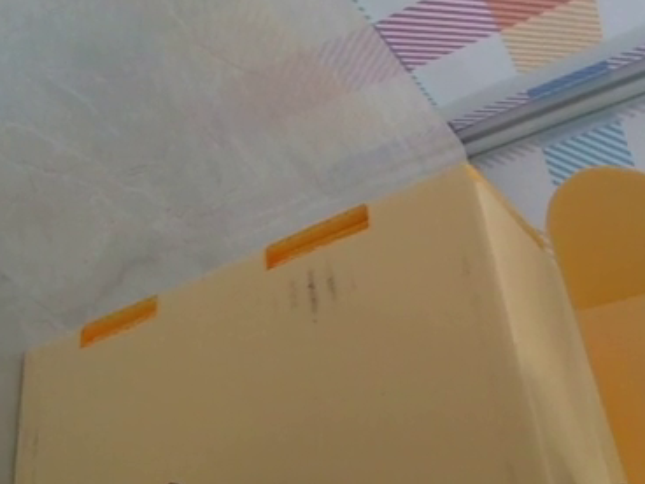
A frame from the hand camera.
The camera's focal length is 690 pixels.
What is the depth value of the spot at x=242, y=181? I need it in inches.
10.1
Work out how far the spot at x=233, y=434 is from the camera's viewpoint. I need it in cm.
11.3
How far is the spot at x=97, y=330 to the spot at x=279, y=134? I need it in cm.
17.3
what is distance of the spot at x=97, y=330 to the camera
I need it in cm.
14.1
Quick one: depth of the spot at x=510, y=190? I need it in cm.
76.5
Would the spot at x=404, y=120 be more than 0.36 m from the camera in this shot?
yes
